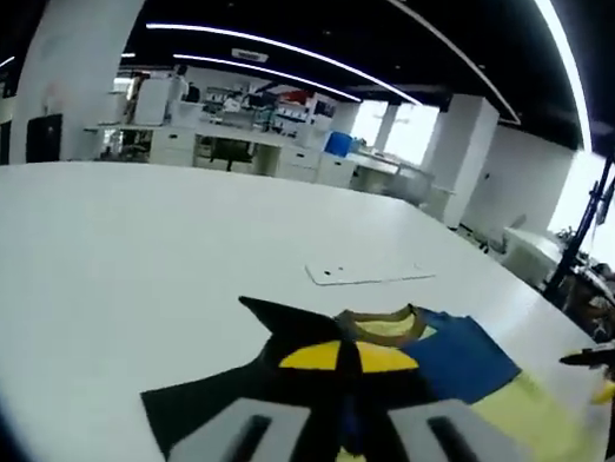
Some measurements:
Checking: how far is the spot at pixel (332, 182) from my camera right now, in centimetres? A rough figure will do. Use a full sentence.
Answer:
The distance from the camera to the spot at pixel (332, 182) is 251 cm.
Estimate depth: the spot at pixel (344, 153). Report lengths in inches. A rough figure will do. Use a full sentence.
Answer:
The distance from the camera to the spot at pixel (344, 153) is 103 in.
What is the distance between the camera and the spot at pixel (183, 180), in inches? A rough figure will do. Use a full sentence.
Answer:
The spot at pixel (183, 180) has a depth from the camera of 26 in.
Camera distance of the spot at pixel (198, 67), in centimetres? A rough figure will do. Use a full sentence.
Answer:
From where the picture was taken, the spot at pixel (198, 67) is about 527 cm away.
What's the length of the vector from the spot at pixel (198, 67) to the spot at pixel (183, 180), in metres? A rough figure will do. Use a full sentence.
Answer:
The Euclidean distance from the spot at pixel (198, 67) to the spot at pixel (183, 180) measures 6.89 m.
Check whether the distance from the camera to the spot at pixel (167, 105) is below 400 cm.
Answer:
Yes.
